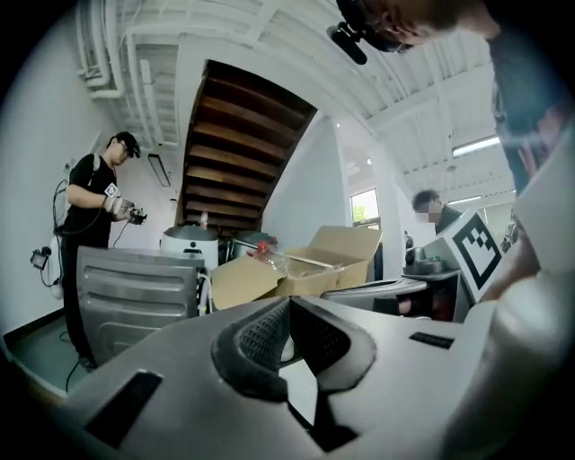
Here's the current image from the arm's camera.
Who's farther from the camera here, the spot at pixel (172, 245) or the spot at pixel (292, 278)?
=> spot at pixel (172, 245)
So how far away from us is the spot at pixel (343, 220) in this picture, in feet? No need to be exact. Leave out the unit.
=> 4
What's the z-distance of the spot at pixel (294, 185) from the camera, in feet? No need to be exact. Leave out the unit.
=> 6
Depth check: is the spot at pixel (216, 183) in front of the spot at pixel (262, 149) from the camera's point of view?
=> No
